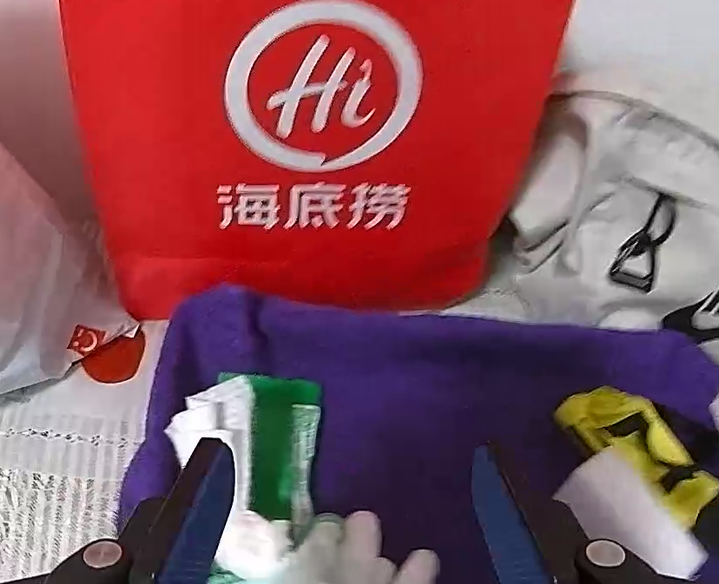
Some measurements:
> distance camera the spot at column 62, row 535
21.5 cm or so.
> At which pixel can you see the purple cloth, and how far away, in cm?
column 432, row 379, 31.0 cm
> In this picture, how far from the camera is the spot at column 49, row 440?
About 24.8 cm.
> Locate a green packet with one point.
column 284, row 450
